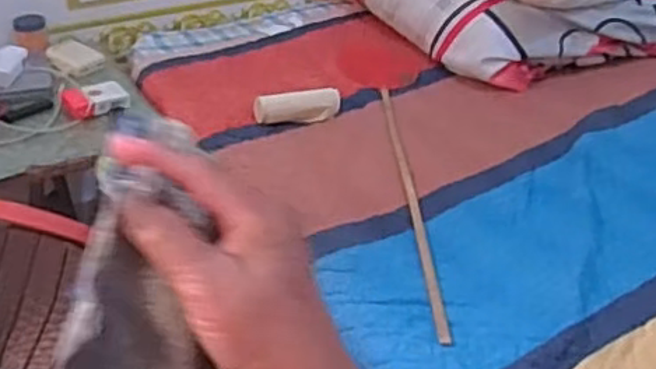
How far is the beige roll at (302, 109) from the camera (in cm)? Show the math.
Edge pixels: (253, 113), (341, 103)
True size ≈ 13.5 cm
Apparent size = √((341 - 253)² + (113 - 103)²) = 89 px
Focal length ≈ 810 px
Distance = focal length × true size / apparent size = 810 × 13.5 / 89 = 122.9 cm
